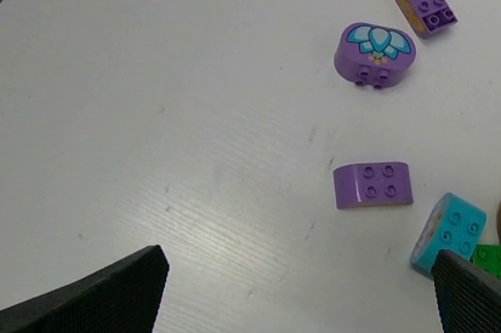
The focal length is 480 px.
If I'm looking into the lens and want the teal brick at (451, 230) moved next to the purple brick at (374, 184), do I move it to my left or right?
Right

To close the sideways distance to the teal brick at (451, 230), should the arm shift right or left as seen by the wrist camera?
Right

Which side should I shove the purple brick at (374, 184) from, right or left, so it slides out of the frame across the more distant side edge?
Right

